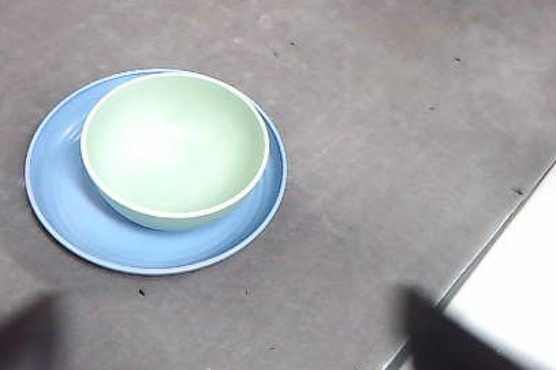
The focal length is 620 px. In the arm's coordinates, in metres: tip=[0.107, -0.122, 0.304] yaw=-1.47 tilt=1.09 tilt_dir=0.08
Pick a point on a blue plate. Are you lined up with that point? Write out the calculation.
Blue plate: at (71, 209)
Spot straight below the gripper: below the image
Gap right in the image ≈ -0.112 m
Gap up in the image ≈ 0.224 m
Image right, in the arm's axes = (cos(yaw), sin(yaw)) = (cos(-1.47), sin(-1.47)) = (0.101, -0.995)
Image up, in the arm's axes = (-sin(yaw), cos(yaw)) = (0.995, 0.101)
Move = gap right · image right + gap up · image up = -0.112 · (0.101, -0.995) + 0.224 · (0.995, 0.101) = (0.212, 0.134) m
Goal = tip + move = (0.107, -0.122) + (0.212, 0.134) = (0.319, 0.012) m
Length of the move = √(0.212² + 0.134²) = 0.251 m
Lined up (within 0.02 m)? 0.251 ≥ 0.02, so no
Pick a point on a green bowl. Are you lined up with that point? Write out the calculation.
Green bowl: at (176, 141)
Spot straight below the gripper: below the image
Gap right in the image ≈ -0.036 m
Gap up in the image ≈ 0.295 m
Image right, in the arm's axes = (cos(yaw), sin(yaw)) = (cos(-1.47), sin(-1.47)) = (0.101, -0.995)
Image up, in the arm's axes = (-sin(yaw), cos(yaw)) = (0.995, 0.101)
Move = gap right · image right + gap up · image up = -0.036 · (0.101, -0.995) + 0.295 · (0.995, 0.101) = (0.290, 0.066) m
Goal = tip + move = (0.107, -0.122) + (0.290, 0.066) = (0.397, -0.056) m
Length of the move = √(0.290² + 0.066²) = 0.297 m
Lined up (within 0.02 m)? 0.297 ≥ 0.02, so no
